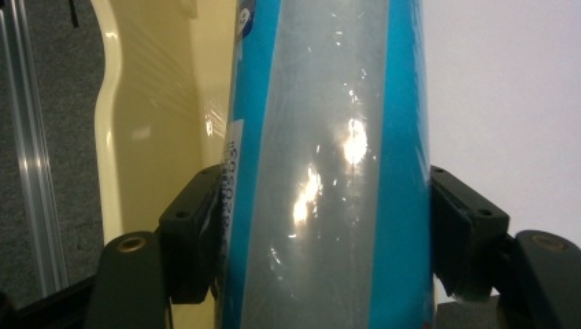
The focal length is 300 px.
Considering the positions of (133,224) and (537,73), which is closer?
(133,224)

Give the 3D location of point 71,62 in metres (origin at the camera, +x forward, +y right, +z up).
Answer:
(0.974, -0.723, 0.339)

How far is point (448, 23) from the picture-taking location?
0.326 meters

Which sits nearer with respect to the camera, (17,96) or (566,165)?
(566,165)

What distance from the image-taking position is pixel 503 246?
0.070 m

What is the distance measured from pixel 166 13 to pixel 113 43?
104mm

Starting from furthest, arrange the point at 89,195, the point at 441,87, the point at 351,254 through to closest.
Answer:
the point at 89,195 > the point at 441,87 > the point at 351,254

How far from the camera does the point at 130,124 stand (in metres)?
0.174

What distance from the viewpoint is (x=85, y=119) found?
971mm

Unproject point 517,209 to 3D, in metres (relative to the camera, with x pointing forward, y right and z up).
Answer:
(0.326, 0.250, -0.049)

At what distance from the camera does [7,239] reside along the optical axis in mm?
988

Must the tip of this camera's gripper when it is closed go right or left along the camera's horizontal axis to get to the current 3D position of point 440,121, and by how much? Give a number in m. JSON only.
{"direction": "right", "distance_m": 0.154}

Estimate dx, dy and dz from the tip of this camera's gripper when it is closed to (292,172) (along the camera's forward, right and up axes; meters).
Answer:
(-0.042, -0.009, 0.006)

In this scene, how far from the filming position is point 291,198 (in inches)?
2.78

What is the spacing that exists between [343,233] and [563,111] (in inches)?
15.78

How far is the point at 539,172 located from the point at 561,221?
6.0 cm

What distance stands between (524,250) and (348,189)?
0.039m

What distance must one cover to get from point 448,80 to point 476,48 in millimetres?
48

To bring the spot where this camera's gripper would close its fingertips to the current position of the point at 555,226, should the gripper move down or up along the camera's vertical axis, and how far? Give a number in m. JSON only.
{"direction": "down", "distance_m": 0.061}

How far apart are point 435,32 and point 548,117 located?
16.0cm

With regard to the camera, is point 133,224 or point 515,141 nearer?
point 133,224

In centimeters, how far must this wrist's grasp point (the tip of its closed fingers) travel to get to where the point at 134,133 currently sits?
12.4

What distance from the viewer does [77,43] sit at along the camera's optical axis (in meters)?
0.979

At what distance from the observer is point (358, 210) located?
7.0 centimetres

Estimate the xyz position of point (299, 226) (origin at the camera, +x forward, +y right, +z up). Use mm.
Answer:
(69, 2, -14)

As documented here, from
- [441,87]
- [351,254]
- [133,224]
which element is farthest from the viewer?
[441,87]

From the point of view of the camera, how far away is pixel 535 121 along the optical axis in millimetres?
329
